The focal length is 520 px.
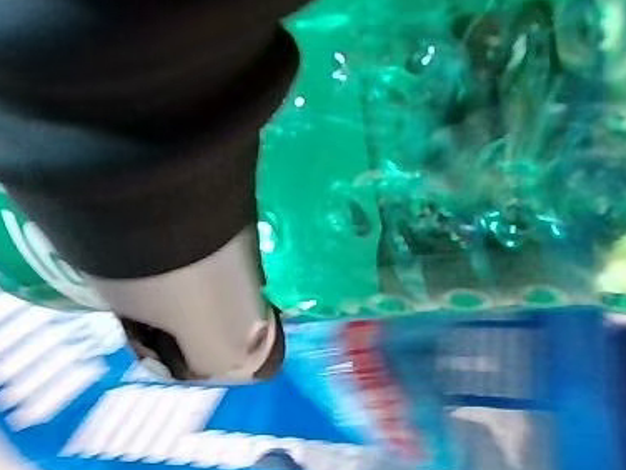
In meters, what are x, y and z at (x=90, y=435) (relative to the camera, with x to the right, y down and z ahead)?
(-0.132, 0.120, 0.337)

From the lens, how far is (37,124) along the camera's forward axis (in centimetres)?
6.3

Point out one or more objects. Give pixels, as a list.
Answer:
- green bottle (590, 154)

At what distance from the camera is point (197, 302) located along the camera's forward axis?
94 mm

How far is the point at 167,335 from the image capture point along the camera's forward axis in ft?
0.354

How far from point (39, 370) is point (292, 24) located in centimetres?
32.6

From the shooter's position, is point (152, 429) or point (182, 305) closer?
point (182, 305)

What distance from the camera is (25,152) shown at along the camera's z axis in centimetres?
6.5

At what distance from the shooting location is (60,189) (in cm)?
6.9

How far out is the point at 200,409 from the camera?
1.068 feet

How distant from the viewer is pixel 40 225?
81mm

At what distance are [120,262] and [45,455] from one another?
1.010ft

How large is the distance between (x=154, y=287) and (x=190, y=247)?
10 mm

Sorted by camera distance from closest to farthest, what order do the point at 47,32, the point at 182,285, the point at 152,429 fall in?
the point at 47,32, the point at 182,285, the point at 152,429

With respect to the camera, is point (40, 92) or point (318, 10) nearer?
point (40, 92)

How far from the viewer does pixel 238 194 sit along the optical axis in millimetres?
82

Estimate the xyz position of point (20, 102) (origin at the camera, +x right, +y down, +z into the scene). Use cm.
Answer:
(-3.1, -1.4, 5.9)

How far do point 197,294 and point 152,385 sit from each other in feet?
0.958
